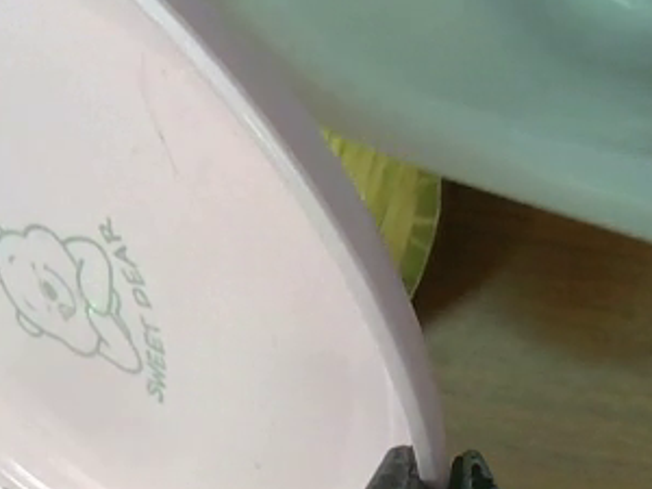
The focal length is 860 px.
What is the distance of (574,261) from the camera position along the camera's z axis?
30.4 centimetres

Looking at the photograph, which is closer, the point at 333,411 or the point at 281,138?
the point at 281,138

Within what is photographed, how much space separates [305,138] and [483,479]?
0.177ft

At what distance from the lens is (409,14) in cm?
22.4

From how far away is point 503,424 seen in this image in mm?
329

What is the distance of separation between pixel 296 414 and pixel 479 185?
0.058 m

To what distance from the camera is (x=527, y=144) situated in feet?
0.548

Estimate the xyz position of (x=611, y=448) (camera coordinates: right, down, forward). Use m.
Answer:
(0.107, 0.076, 0.305)

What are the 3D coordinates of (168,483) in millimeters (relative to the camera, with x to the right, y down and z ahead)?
(-37, 57, 205)

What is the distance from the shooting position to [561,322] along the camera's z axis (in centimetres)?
31.0

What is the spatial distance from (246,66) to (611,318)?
225mm

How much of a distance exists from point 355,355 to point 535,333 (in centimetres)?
18.6

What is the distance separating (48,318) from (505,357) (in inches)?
7.28

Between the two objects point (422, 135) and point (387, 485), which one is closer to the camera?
point (387, 485)

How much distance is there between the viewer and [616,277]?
0.972ft

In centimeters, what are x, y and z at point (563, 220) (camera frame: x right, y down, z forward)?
(8.6, -0.9, 30.5)

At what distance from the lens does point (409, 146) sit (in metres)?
0.177

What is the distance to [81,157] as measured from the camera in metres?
0.161

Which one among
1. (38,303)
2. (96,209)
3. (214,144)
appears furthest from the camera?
(38,303)

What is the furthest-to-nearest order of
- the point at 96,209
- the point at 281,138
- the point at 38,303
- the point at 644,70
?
1. the point at 644,70
2. the point at 38,303
3. the point at 96,209
4. the point at 281,138

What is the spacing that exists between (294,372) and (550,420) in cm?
18.8

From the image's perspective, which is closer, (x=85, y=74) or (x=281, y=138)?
(x=281, y=138)

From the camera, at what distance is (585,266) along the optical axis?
0.302 m
